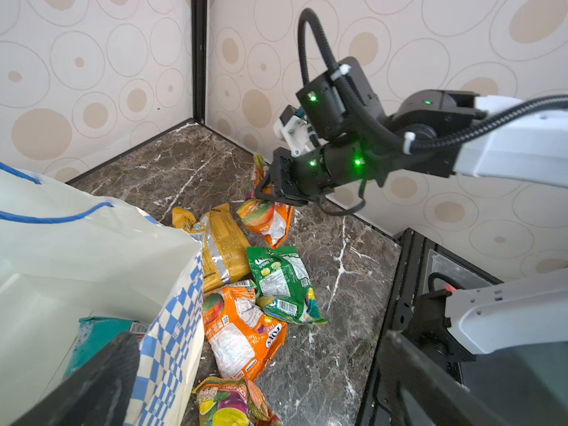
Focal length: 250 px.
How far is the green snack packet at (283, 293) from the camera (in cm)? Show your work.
Physical size ≈ 14.3 cm
Edges: (265, 247), (296, 323)
Size in the image = √((296 − 265)² + (323 − 247)²) = 82 px
Depth = focal length × physical size / size in the image = 250 × 14.3 / 82 = 43.6 cm
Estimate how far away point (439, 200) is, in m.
0.588
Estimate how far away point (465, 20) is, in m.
0.413
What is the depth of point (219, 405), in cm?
31.7
